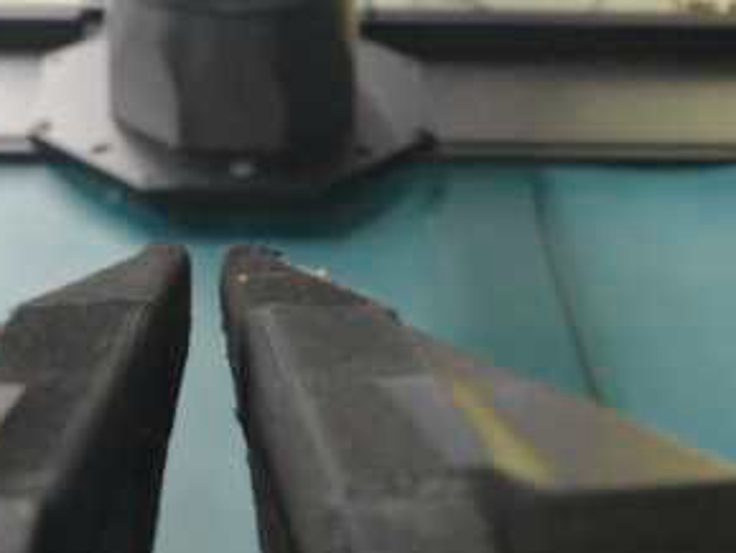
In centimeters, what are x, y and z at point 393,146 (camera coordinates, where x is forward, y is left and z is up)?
(70.4, -1.1, 5.5)

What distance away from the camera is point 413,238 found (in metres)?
0.68

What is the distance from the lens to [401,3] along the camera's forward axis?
1.01 meters

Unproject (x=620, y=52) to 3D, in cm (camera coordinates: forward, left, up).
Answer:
(84.1, -12.6, 11.3)

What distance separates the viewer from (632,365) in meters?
0.61

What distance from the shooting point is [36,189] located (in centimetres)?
71.5

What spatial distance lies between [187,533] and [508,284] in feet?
0.60

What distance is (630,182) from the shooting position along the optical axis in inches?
28.75

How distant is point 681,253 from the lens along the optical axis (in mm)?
682

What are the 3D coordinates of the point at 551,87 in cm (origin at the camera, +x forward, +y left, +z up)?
(80.3, -8.8, 9.1)

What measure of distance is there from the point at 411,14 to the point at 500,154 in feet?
0.43

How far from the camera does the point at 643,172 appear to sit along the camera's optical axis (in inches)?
29.14

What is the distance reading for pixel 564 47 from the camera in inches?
33.01

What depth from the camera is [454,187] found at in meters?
0.71

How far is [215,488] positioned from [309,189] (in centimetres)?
16.4

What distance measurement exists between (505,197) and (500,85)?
0.356 feet
